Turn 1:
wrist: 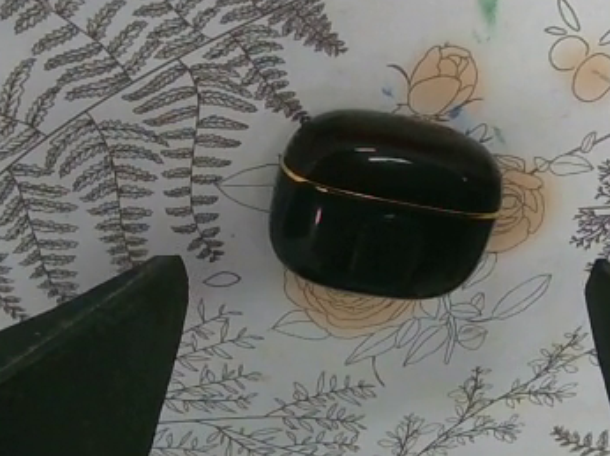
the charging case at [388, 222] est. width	52 mm
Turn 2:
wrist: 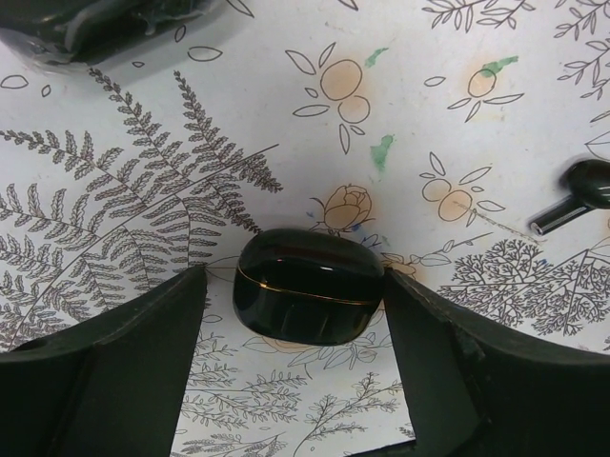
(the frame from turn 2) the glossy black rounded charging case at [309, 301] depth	127 mm
